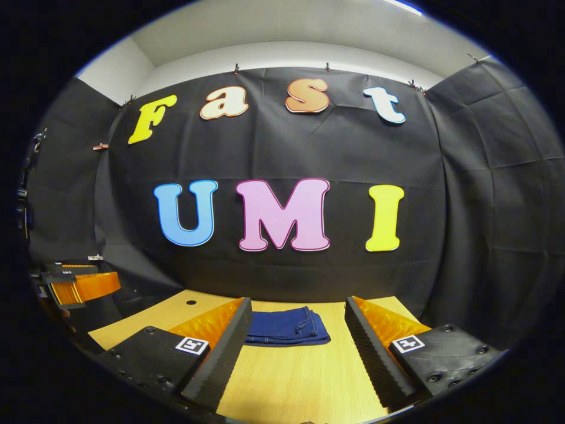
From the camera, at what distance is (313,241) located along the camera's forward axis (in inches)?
26.35

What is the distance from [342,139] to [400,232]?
474 millimetres

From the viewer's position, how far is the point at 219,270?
72.2cm

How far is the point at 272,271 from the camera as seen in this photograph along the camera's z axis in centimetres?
69.9

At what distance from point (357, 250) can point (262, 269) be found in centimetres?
37.5

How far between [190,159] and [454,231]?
3.874 ft

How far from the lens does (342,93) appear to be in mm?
626

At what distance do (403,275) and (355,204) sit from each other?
1.393 ft

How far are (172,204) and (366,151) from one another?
0.826m

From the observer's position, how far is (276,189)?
0.671 m

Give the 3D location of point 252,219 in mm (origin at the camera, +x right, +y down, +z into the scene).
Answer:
(-111, 33, 681)

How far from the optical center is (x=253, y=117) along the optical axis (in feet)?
2.170

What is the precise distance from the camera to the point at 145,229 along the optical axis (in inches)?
29.23

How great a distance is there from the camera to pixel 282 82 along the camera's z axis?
2.118ft

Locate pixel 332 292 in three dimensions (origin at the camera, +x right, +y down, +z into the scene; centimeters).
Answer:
(20.1, 37.0, 68.3)

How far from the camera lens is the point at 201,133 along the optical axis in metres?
0.689

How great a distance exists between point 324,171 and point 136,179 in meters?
0.892

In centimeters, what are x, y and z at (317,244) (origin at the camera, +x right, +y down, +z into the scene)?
(12.7, 13.3, 66.9)
